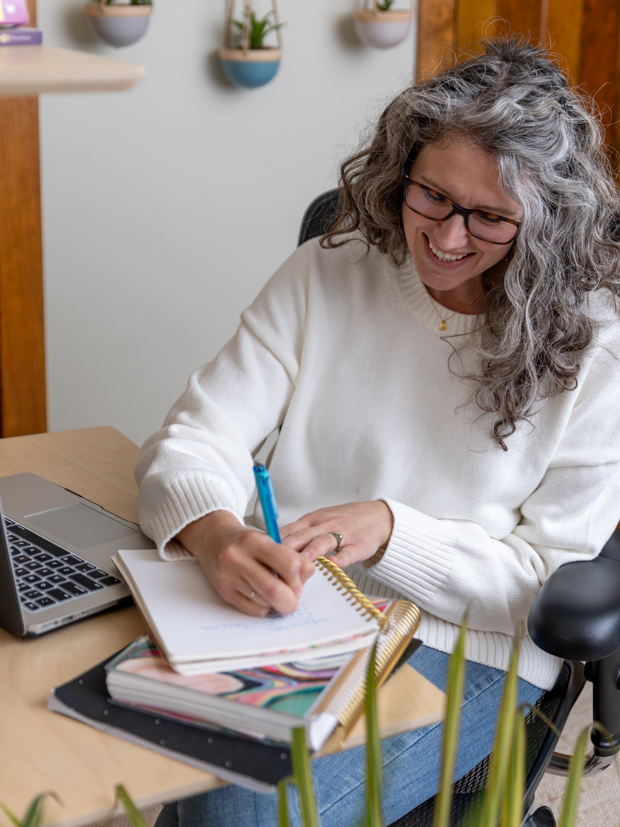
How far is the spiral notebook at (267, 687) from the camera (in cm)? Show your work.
Edge pixels: (106, 683), (411, 638)
Physical size ≈ 27.1 cm
Apparent size = √((411 - 106)² + (683 - 638)²) = 308 px
Focal length ≈ 1010 px
Distance from the camera = focal length · physical size / apparent size = 1010 · 27.1 / 308 = 88.9 cm
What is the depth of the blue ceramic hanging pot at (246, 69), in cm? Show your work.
Edge pixels: (218, 57), (282, 55)
Physical size ≈ 13.8 cm
Apparent size = √((282 - 218)² + (57 - 55)²) = 64 px
Distance from the camera = focal length · physical size / apparent size = 1010 · 13.8 / 64 = 217.8 cm
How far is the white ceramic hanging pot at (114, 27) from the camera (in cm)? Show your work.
Edge pixels: (85, 10), (150, 14)
Physical size ≈ 13.2 cm
Apparent size = √((150 - 85)² + (14 - 10)²) = 65 px
Distance from the camera = focal length · physical size / apparent size = 1010 · 13.2 / 65 = 205.1 cm
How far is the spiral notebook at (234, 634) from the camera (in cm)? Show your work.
Edge pixels: (137, 605), (384, 617)
Physical size ≈ 23.8 cm
Apparent size = √((384 - 137)² + (617 - 605)²) = 247 px
Distance from the camera = focal length · physical size / apparent size = 1010 · 23.8 / 247 = 97.3 cm
